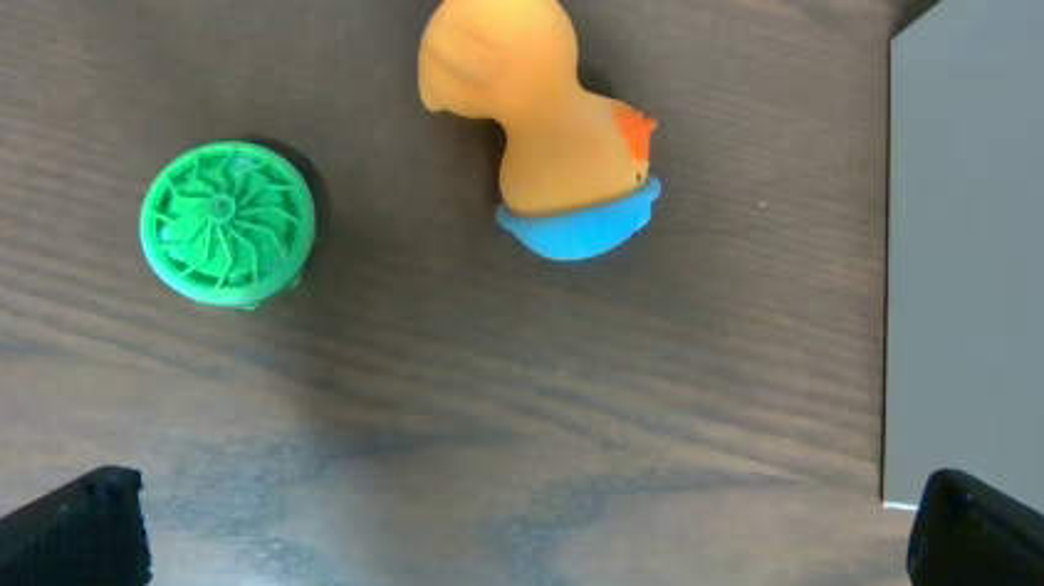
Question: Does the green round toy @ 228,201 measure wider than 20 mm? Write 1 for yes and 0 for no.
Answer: 1

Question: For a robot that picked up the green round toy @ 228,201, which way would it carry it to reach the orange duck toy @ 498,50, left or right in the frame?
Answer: right

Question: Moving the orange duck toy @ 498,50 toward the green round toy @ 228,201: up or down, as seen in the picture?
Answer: down

